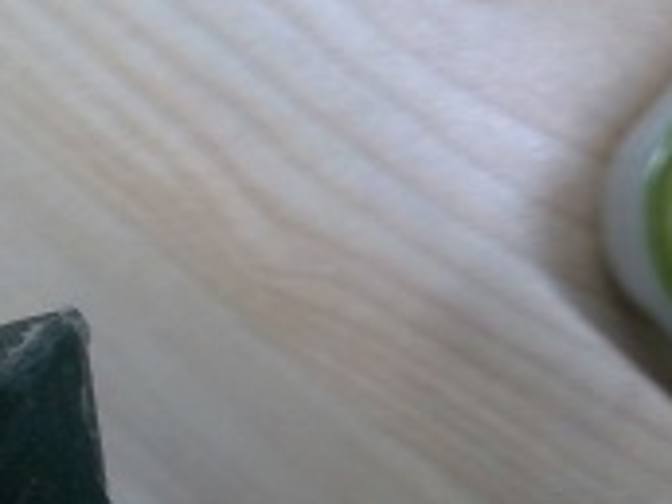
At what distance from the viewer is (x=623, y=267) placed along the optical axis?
0.149 metres

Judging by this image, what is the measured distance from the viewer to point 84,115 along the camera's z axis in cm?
15.8

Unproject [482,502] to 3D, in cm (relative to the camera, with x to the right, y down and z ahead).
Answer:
(2.9, 4.9, 16.2)

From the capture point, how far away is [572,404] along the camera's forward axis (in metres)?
0.161

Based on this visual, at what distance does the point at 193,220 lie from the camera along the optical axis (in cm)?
15.9

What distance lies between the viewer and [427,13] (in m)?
0.158

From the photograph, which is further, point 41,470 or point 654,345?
point 654,345

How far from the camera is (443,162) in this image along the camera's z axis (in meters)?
0.159

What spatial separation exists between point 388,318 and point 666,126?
6.2cm

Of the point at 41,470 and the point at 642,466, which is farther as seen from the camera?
the point at 642,466

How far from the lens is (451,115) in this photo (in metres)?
0.159

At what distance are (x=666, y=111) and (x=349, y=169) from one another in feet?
0.187

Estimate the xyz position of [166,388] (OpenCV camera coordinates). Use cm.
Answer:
(-3.0, 2.5, 16.0)

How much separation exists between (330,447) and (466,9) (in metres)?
0.085

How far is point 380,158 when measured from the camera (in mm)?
159

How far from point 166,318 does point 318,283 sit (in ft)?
0.092

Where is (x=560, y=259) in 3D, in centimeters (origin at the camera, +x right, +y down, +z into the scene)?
(4.3, 0.1, 16.0)

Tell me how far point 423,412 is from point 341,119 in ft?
0.187

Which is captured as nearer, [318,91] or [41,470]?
[41,470]

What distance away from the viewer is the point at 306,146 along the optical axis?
159 millimetres
